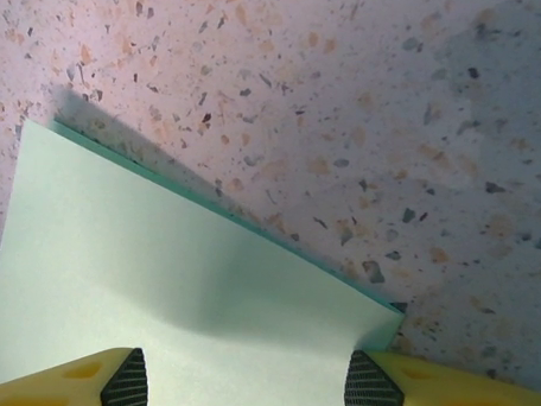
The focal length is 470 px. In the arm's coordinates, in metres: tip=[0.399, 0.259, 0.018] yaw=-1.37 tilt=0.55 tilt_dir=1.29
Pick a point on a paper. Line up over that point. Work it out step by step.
Paper: pixel (112, 261)
Spot straight below the gripper: (270, 349)
Gap right in the picture ≈ -0.045 m
Gap up in the picture ≈ 0.012 m
Picture right, in the arm's axes = (cos(yaw), sin(yaw)) = (cos(-1.37), sin(-1.37)) = (0.199, -0.980)
Picture up, in the arm's axes = (-sin(yaw), cos(yaw)) = (0.980, 0.199)
Move = gap right * picture right + gap up * picture up = -0.045 * (0.199, -0.980) + 0.012 * (0.980, 0.199) = (0.003, 0.046) m
Goal = tip + move = (0.399, 0.259) + (0.003, 0.046) = (0.402, 0.305) m
Length of the move = sqrt(0.003^2 + 0.046^2) = 0.046 m
Lined up to begin with (within 0.02 m)? 0.046 >= 0.02, so no
